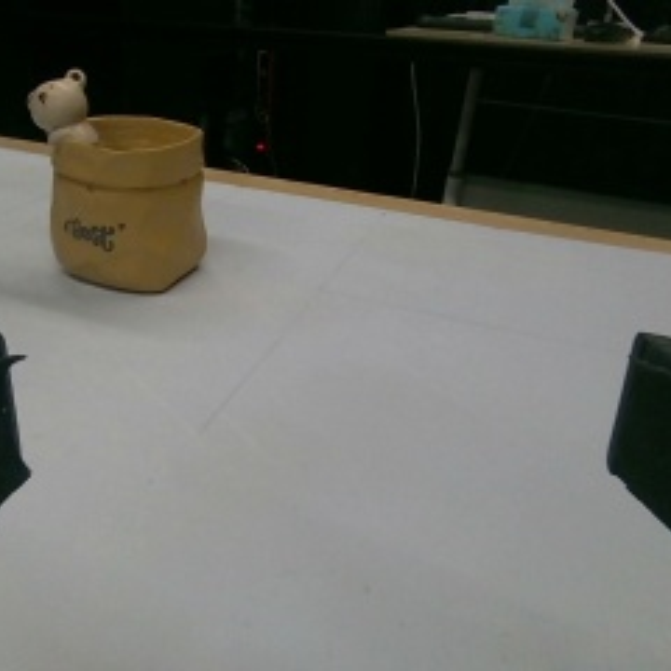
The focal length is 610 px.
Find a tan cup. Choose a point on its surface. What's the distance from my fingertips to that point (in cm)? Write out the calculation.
Where the fingertips would meet: pixel (309, 370), depth ≈ 11.2 cm
Tan cup: pixel (124, 216), depth ≈ 30.0 cm
Forward = object depth - fingertip depth = 30.0 - 11.2 = 18.8 cm
Right of the fingertips ≈ -7.7 cm
Down from the fingertips ≈ -6.5 cm
Total distance = √(forward² + right² + down²) = √(18.8² + (-7.7)² + (-6.5)²) = 21.3 cm
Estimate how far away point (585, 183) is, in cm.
157.6
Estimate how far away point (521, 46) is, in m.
1.00
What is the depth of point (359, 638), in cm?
15.9
